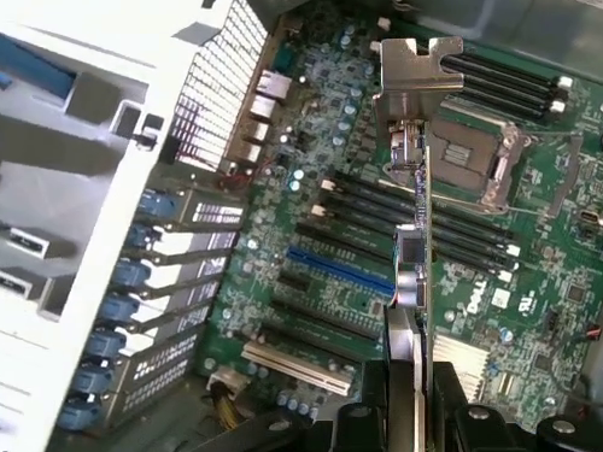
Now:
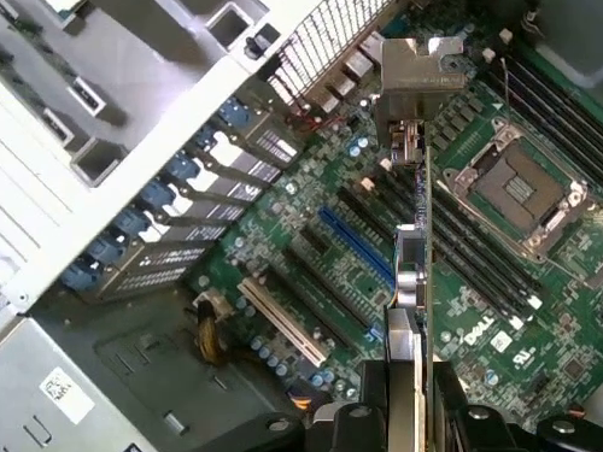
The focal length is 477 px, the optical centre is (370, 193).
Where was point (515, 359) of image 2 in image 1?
[520, 308]
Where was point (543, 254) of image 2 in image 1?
[503, 204]
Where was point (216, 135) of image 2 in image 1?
[156, 229]
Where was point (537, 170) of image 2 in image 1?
[465, 131]
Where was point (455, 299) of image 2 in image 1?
[443, 278]
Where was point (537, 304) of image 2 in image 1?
[516, 251]
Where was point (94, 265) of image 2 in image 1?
[90, 399]
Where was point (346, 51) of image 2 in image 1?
[246, 98]
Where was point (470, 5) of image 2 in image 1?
[342, 9]
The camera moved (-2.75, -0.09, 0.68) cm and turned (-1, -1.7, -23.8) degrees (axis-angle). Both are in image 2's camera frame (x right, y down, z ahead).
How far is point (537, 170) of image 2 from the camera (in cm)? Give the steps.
In image 1: (465, 131)
Lens distortion: small
Without the rotation = (465, 131) rotated by (1, 1.7, 23.8) degrees = (498, 169)
Disparity in x = 498 − 537 = -39 px
Pixels from centre = 498 − 370 = 128 px
Depth = (focal length × move right − pixels from centre × move ahead) ÷ disparity = (477 × (-2.75) − 128 × 0.68) ÷ (-39) = (-1311.75 − 87.04) ÷ (-39) = -1398.79 ÷ (-39) = 35.9 cm
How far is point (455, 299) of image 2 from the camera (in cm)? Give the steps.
In image 1: (443, 278)
Lens distortion: small
Without the rotation = (443, 278) rotated by (1, 1.7, 23.8) degrees = (418, 295)
Disparity in x = 418 − 455 = -37 px
Pixels from centre = 418 − 370 = 48 px
Depth = (focal length × move right − pixels from centre × move ahead) ÷ disparity = (477 × (-2.75) − 48 × 0.68) ÷ (-37) = (-1311.75 − 32.64) ÷ (-37) = -1344.39 ÷ (-37) = 36.3 cm
